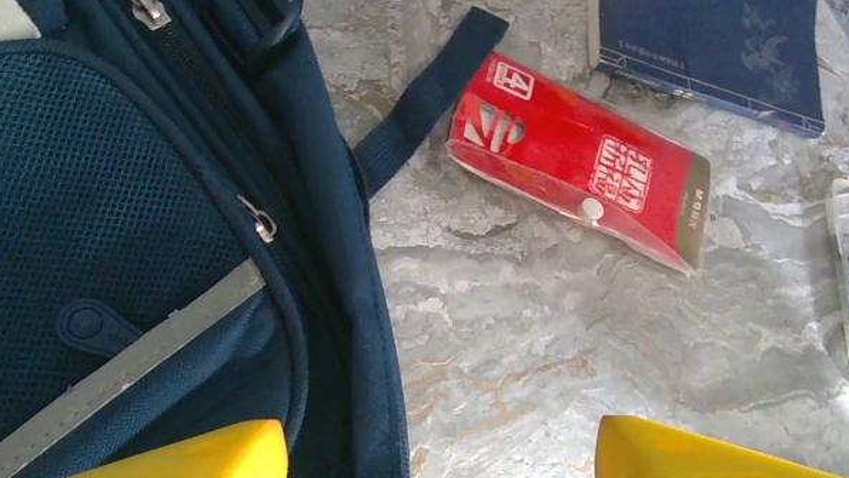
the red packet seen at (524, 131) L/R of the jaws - right
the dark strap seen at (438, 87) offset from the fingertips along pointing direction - 0.220 meters
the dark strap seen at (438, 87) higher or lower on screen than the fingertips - higher
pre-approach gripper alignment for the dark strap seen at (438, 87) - right 0.000 meters and up 0.019 meters
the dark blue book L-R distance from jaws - right 0.187 meters
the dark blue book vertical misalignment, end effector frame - up 0.035 meters
